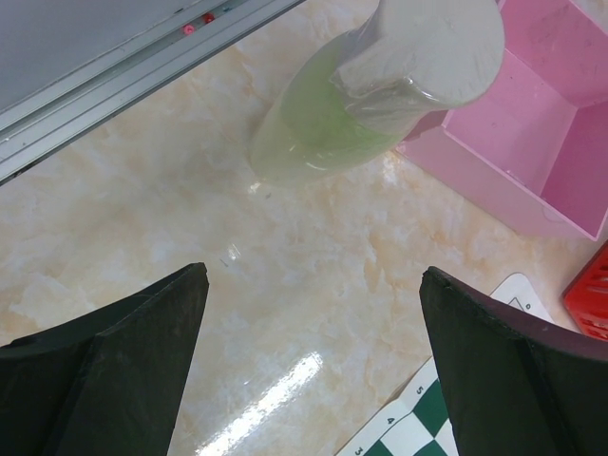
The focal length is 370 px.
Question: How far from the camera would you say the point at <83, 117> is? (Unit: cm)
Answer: 26.7

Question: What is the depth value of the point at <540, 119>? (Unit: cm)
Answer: 35.5

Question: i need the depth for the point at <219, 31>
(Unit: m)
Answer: 0.296

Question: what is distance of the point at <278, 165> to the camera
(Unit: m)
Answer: 0.235

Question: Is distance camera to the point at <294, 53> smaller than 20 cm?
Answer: No

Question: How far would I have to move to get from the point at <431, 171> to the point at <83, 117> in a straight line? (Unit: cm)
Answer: 27.5

